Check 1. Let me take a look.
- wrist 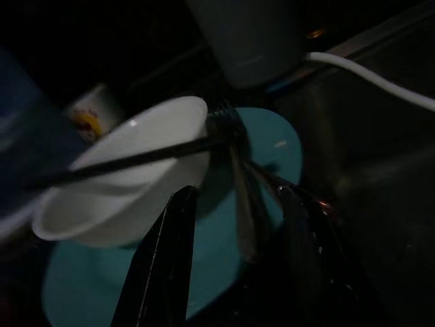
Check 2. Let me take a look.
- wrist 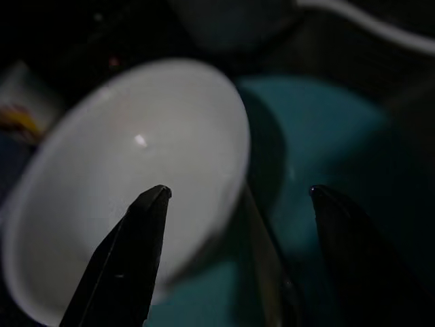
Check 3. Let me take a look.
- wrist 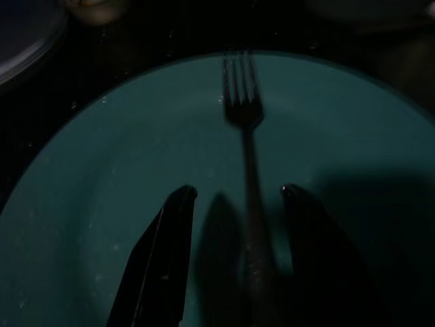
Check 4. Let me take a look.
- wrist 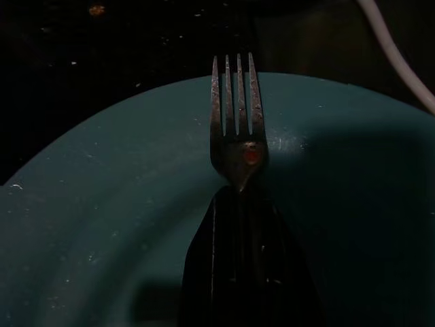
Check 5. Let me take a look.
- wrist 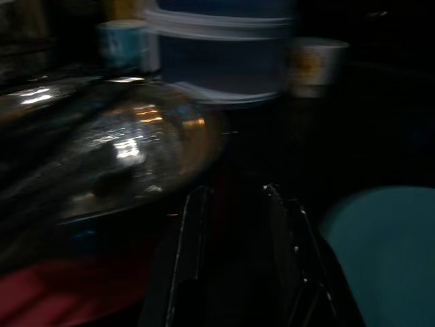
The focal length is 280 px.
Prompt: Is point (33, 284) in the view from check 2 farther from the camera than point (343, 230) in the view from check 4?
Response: yep

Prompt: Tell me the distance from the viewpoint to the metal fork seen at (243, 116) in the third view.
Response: 154mm

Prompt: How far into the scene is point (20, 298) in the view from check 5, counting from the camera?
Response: 135mm

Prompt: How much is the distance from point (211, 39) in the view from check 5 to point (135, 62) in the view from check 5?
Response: 183mm

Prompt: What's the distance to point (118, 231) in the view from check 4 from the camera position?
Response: 102mm

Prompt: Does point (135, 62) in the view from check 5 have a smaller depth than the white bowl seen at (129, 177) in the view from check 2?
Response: nope

